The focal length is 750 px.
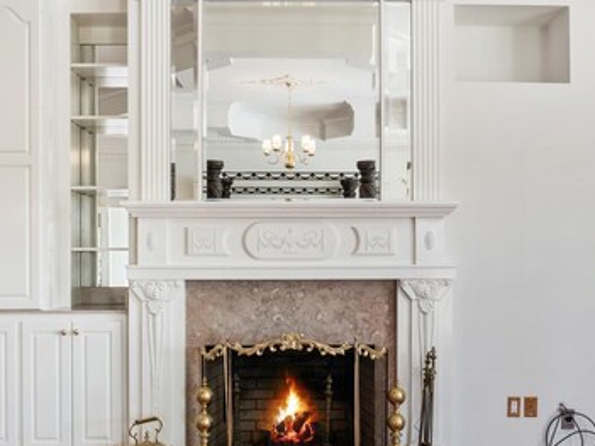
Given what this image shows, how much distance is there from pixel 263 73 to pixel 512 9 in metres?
1.35

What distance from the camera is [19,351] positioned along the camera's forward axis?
383cm

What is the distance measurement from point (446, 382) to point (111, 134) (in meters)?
2.22

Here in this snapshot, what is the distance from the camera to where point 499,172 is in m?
3.79

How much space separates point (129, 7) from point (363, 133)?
135 cm

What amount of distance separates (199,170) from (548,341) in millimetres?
1969

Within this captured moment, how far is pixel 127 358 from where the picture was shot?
3824 millimetres

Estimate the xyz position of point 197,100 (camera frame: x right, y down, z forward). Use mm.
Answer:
(-503, -616, 3774)

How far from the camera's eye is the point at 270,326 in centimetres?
377

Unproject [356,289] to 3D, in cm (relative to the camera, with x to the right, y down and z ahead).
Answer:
(30, 33, 377)

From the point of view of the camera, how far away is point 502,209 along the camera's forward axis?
12.4 feet

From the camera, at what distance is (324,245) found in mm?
3721

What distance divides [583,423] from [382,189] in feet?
5.15

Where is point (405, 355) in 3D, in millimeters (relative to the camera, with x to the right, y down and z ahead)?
(541, 656, 3749)

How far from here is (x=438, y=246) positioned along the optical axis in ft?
12.2

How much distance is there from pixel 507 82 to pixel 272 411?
210cm

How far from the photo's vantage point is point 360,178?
12.3 feet

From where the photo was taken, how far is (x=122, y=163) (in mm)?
4156
